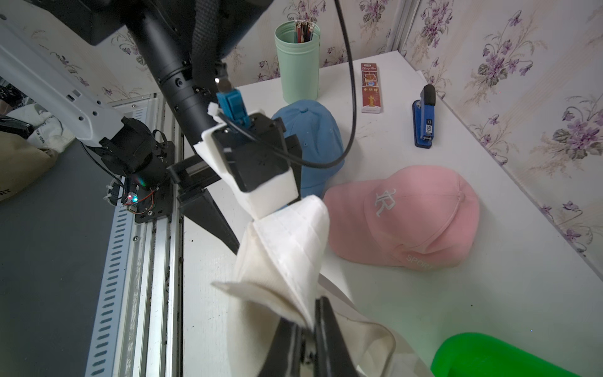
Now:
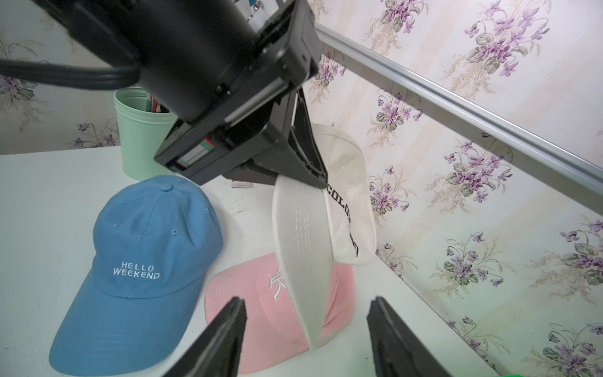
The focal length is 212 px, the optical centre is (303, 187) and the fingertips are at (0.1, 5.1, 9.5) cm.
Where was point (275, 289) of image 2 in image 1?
[379, 207]
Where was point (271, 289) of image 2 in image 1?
[375, 206]
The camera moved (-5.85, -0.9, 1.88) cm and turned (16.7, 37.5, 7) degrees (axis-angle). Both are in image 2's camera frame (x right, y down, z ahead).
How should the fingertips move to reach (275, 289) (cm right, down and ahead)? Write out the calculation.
Match in image 1: (379, 207)
Lens distortion: small
With the camera's turn undone = (379, 207) rotated by (-16.7, -37.5, -7) degrees = (241, 273)
Parallax in x = 241 - 275 = -34 px
Pixels from centre = 241 - 303 = -62 px
Depth = (focal length * move right - pixels from centre * move ahead) / parallax = (212 * (-5.85) - (-62) * 1.88) / (-34) = (-1240.2 - (-116.56)) / (-34) = -1123.64 / (-34) = 33.0 cm
Right of the camera: about -4.3 cm
Down from the camera: about 14.8 cm
From the fingertips = (right, down, depth) - fingertips = (-4.3, 14.8, 33.0) - (0.1, 5.1, 9.5) = (-4.4, 9.7, 23.5) cm
Between the fingers? no
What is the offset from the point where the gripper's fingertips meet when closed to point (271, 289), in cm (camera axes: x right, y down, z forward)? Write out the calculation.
Match in image 1: (375, 206)
Lens distortion: small
With the camera's turn undone = (375, 206) rotated by (-16.7, -37.5, -7) degrees = (237, 273)
Parallax in x = 237 - 271 = -34 px
Pixels from centre = 237 - 303 = -66 px
Depth = (focal length * move right - pixels from centre * move ahead) / parallax = (212 * (-5.85) - (-66) * 1.88) / (-34) = (-1240.2 - (-124.08)) / (-34) = -1116.12 / (-34) = 32.8 cm
Right of the camera: about -5.0 cm
Down from the camera: about 14.8 cm
From the fingertips = (right, down, depth) - fingertips = (-5.0, 14.8, 32.8) - (0.1, 5.1, 9.5) = (-5.1, 9.7, 23.3) cm
Between the fingers? no
